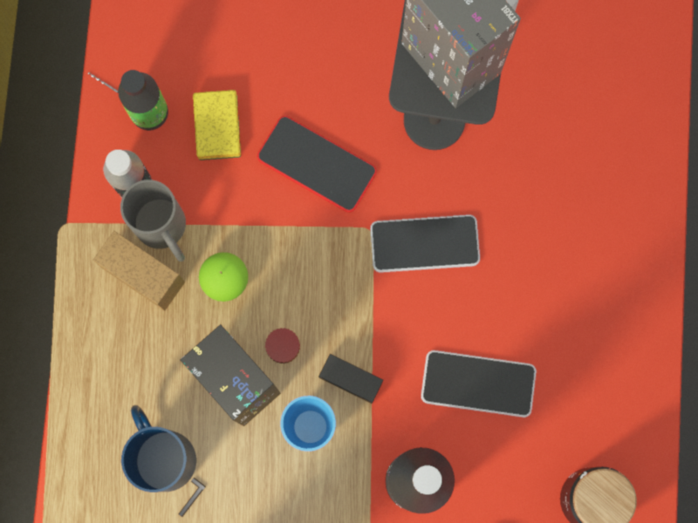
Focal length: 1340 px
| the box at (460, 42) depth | 1.31 m |
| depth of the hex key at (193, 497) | 1.72 m |
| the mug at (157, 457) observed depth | 1.73 m |
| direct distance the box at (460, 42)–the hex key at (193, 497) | 0.73 m |
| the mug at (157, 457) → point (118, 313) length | 0.20 m |
